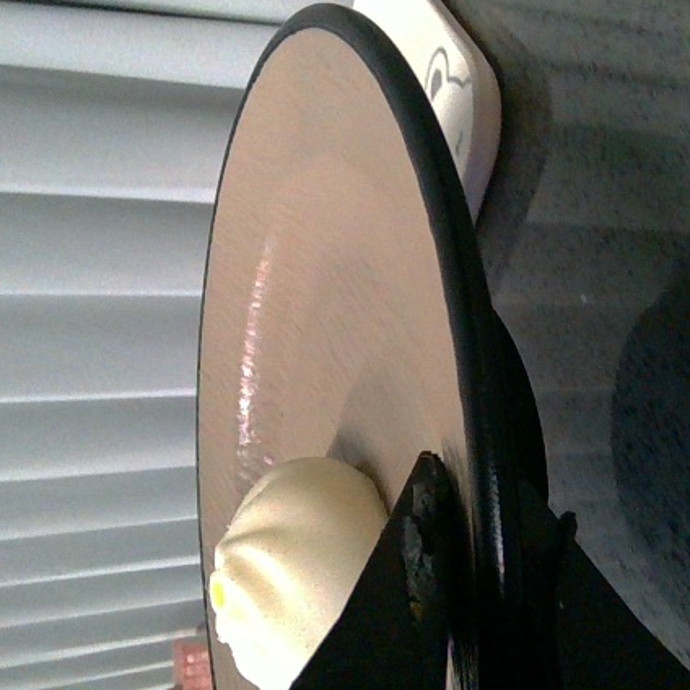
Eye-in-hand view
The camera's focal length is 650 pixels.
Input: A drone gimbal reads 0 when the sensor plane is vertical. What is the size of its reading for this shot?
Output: 11°
